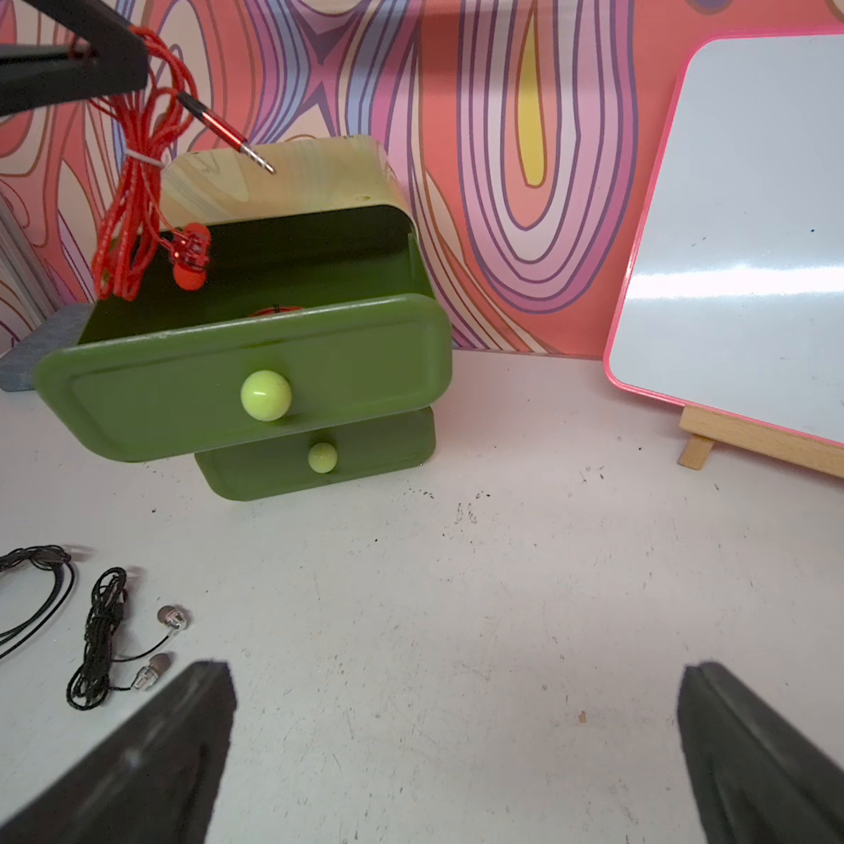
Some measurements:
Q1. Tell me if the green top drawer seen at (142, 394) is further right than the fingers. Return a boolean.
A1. false

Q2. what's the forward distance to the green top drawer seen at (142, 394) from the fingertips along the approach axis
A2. Something like 155 millimeters.

